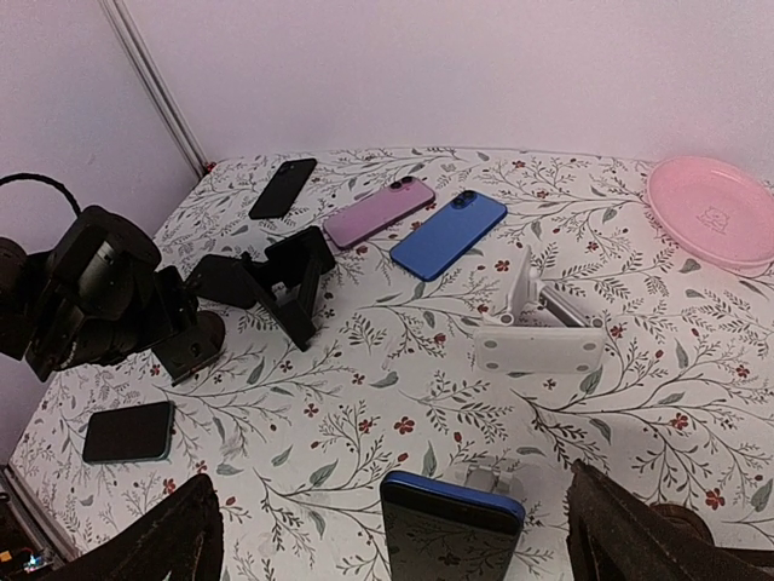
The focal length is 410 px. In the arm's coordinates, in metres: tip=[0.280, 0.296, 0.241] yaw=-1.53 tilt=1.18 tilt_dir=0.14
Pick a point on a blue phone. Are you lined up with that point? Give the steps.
Blue phone: at (433, 247)
Spot straight below the gripper: (449, 542)
Error right in the image ≈ -0.002 m
Error up in the image ≈ 0.322 m
Image right, in the arm's axes = (cos(yaw), sin(yaw)) = (cos(-1.53), sin(-1.53)) = (0.041, -0.999)
Image up, in the arm's axes = (-sin(yaw), cos(yaw)) = (0.999, 0.041)
Move = error right · image right + error up · image up = -0.002 · (0.041, -0.999) + 0.322 · (0.999, 0.041) = (0.322, 0.015) m
Target = tip + move = (0.280, 0.296) + (0.322, 0.015) = (0.602, 0.311) m
Length of the move = √(0.322² + 0.015²) = 0.322 m
Lined up (within 0.02 m)? 0.322 ≥ 0.02, so no
